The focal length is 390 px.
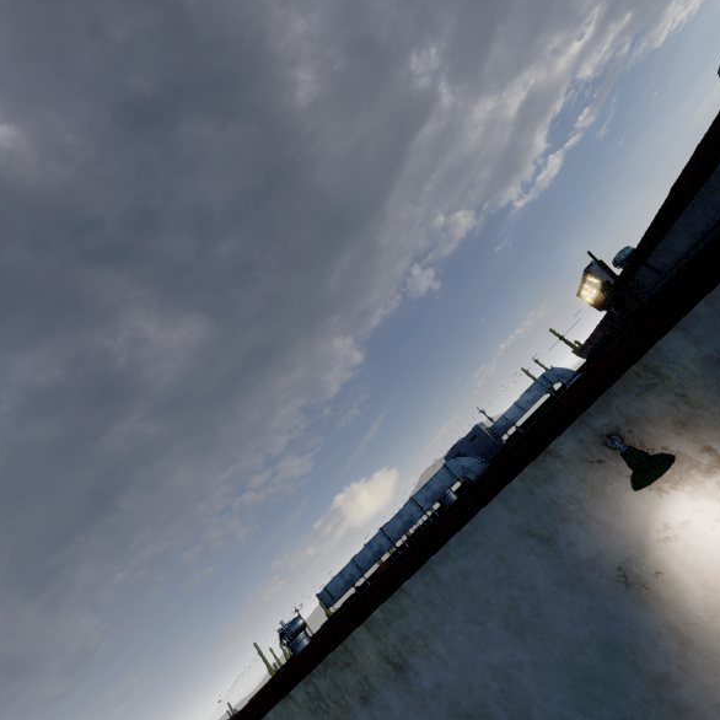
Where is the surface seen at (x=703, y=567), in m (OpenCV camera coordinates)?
(3.22, 1.95, 3.73)

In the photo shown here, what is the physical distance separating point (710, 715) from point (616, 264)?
10.1m

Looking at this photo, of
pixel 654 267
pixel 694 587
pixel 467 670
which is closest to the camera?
pixel 694 587

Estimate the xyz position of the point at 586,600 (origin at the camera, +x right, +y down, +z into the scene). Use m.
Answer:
(2.36, 2.51, 4.09)

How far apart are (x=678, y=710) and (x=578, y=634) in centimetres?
94

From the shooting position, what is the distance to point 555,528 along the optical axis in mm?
4262

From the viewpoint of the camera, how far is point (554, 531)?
4.27 metres

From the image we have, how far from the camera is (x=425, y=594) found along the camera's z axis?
4.79 meters

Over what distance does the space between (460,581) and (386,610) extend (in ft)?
3.56

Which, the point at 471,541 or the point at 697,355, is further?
the point at 471,541

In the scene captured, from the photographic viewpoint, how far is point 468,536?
463 cm

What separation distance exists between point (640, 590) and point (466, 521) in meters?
1.72

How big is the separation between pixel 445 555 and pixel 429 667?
1.37m

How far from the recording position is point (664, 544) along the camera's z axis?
12.7 feet

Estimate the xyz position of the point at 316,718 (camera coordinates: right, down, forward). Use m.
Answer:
(-0.60, 4.93, 5.29)

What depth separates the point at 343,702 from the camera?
5.14m

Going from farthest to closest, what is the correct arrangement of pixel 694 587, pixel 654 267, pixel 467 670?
1. pixel 654 267
2. pixel 467 670
3. pixel 694 587

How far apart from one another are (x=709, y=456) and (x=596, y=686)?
2.58 m

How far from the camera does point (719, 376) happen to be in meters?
3.80

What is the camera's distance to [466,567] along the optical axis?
4.62 metres

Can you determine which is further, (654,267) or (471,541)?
(654,267)

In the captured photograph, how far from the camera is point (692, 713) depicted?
3.68m

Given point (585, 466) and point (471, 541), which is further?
point (471, 541)
